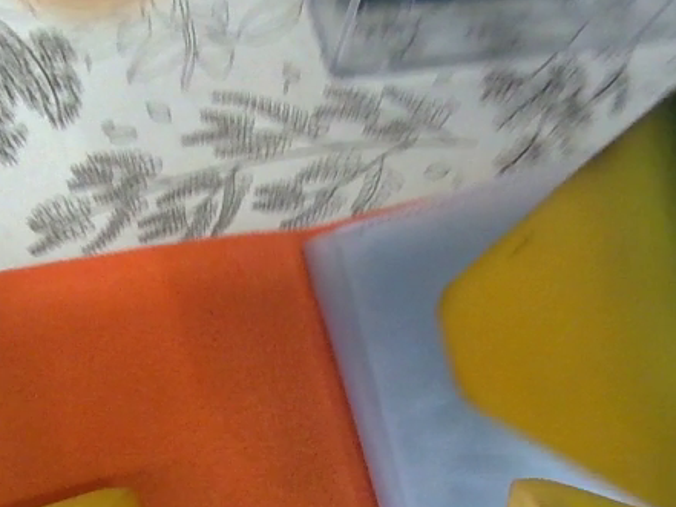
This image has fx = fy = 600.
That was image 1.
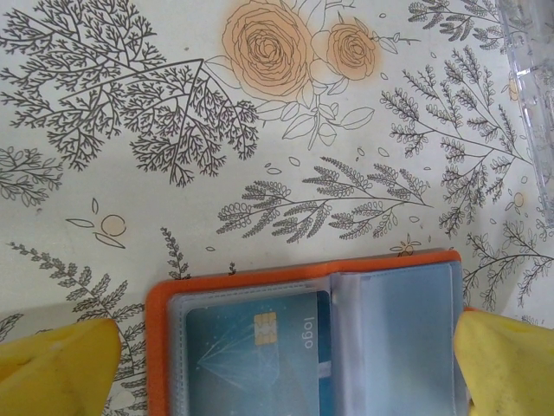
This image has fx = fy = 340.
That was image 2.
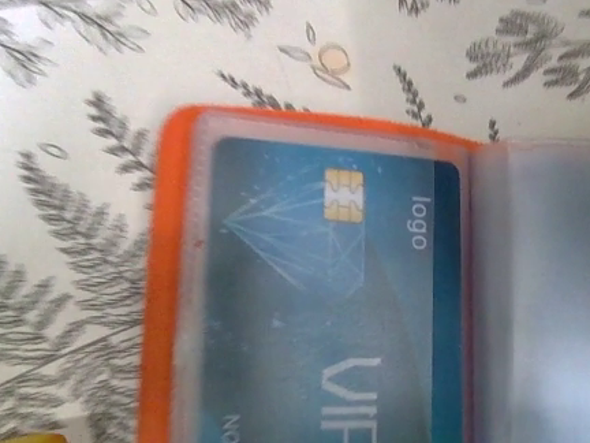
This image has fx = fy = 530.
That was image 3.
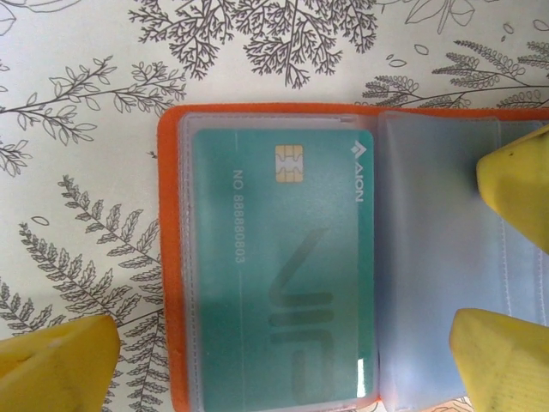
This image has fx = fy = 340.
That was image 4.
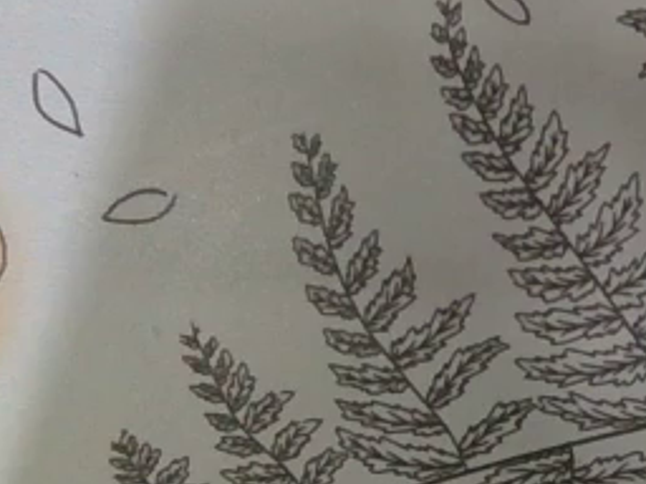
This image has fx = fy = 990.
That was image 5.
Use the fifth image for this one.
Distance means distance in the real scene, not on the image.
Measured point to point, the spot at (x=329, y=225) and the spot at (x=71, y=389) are 2.9 cm apart.
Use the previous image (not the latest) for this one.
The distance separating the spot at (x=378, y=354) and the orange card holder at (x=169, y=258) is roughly 7.7 cm.
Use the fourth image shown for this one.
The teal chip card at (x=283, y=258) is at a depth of 10.3 cm.
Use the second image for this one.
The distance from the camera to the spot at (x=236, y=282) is 12.7 cm.
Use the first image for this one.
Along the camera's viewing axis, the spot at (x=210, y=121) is 14.3 cm out.
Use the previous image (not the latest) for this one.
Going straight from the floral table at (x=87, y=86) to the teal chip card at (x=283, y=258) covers 8.3 cm.
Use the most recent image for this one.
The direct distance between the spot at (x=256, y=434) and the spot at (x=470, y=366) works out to 2.1 cm.
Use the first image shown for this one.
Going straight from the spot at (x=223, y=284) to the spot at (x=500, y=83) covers 9.7 cm.
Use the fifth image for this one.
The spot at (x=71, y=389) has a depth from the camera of 9.8 cm.
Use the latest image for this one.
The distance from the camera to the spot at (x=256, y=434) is 9.6 cm.
